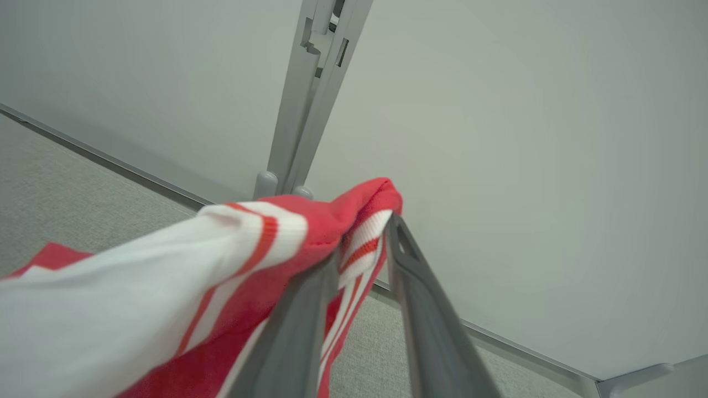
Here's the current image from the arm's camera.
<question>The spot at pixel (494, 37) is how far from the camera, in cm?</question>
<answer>About 32.4 centimetres.</answer>
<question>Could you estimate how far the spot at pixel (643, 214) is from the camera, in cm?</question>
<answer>Approximately 40.7 centimetres.</answer>
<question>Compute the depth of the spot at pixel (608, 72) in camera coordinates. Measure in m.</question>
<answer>About 0.315 metres from the camera.</answer>
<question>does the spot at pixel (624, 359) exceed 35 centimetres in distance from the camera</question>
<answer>Yep</answer>
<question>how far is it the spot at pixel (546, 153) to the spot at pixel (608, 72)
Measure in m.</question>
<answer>Estimated: 0.119 metres.</answer>
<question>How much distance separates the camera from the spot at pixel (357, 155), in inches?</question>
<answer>Its depth is about 18.0 inches.</answer>
